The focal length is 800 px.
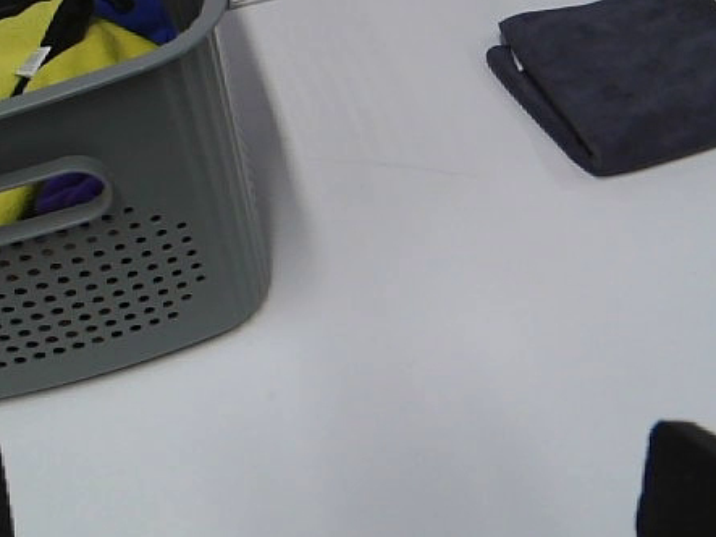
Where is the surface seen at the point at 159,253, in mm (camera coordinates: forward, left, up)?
(375, 94, 7)

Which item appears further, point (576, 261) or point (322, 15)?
point (322, 15)

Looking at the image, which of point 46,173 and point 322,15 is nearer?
point 46,173

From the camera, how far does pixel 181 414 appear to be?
417mm

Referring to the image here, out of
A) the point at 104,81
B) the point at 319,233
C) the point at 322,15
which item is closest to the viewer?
the point at 104,81

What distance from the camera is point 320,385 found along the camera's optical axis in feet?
1.382

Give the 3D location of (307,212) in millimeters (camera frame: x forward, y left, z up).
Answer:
(506, 32, 36)

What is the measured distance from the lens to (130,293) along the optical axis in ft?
1.274

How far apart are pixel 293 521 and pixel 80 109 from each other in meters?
0.208

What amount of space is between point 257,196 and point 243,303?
0.355ft

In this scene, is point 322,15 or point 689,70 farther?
point 322,15

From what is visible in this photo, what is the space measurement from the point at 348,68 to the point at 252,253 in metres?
0.235

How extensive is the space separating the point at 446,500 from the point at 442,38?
373 mm

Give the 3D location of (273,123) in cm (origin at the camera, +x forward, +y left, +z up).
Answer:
(56.6, 6.0, 10.3)

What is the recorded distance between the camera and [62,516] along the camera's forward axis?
0.384 metres

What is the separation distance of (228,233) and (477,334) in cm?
14.6

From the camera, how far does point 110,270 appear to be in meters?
0.372

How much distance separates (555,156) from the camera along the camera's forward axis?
0.522m

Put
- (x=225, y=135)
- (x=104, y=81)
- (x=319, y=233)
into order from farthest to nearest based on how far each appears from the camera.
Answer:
(x=319, y=233) → (x=225, y=135) → (x=104, y=81)

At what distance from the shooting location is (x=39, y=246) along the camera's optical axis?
34.7 cm

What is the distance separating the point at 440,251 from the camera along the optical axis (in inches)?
18.73

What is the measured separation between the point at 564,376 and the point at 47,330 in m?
0.262

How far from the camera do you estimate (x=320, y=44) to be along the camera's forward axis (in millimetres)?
622
